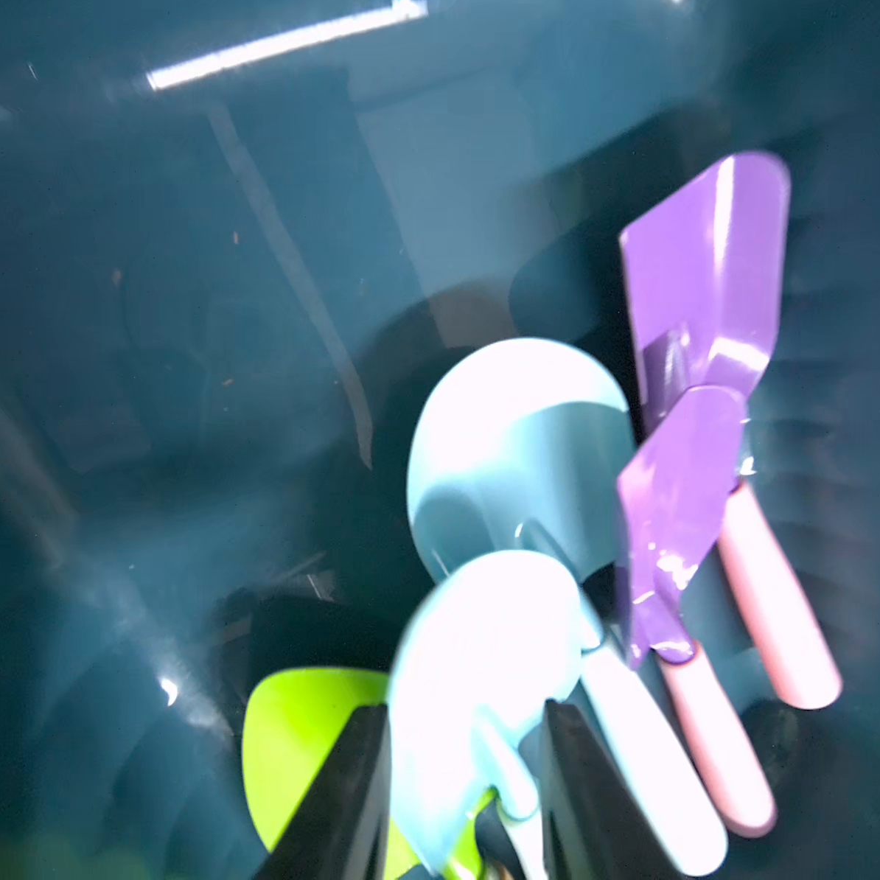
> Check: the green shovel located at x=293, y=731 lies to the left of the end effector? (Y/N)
Y.
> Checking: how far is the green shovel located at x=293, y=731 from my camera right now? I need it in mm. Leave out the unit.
121
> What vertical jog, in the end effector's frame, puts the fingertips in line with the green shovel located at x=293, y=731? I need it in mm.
25 down
